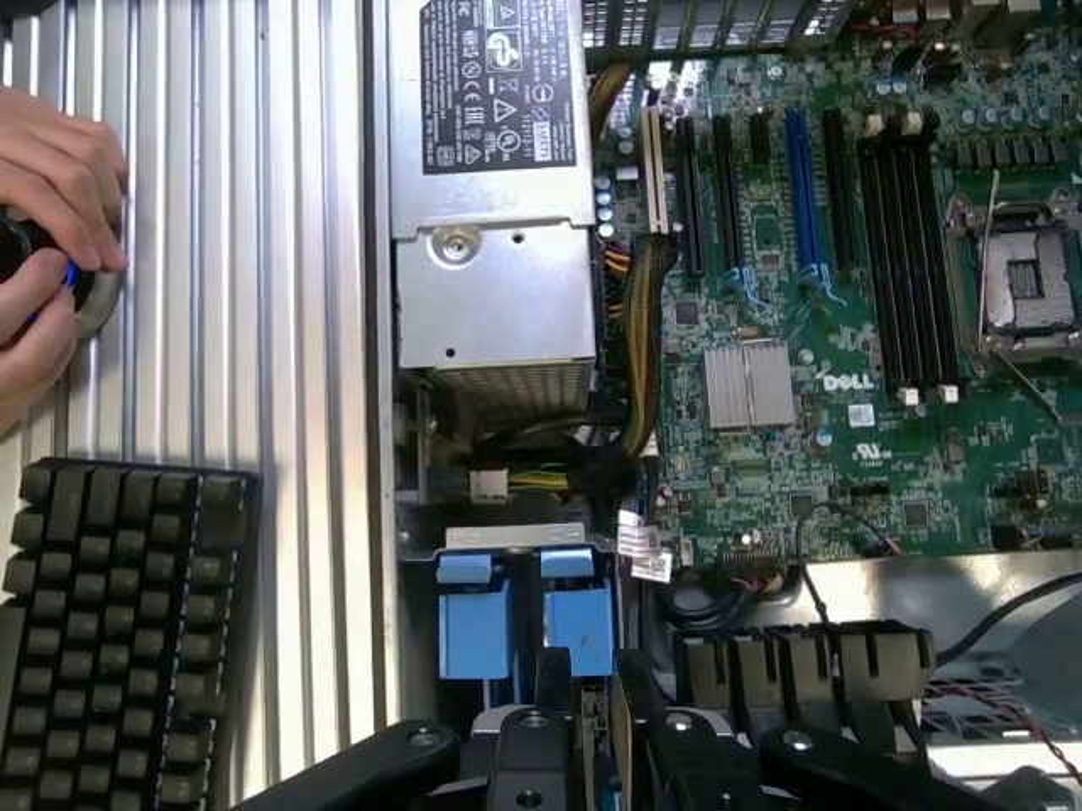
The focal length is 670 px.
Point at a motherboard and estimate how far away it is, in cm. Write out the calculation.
Pixel: (873, 193)
Endpoints: (834, 49), (863, 516)
Size in the image = sqrt((863 - 834)^2 + (516 - 49)^2) = 468 px
Physical size ≈ 26.0 cm
Depth = focal length * physical size / size in the image = 670 * 26.0 / 468 = 37.2 cm
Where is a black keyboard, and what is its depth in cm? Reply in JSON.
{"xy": [129, 573], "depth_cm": 33.4}
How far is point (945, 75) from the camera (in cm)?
35.8
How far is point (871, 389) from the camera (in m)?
0.347
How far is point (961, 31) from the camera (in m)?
0.362
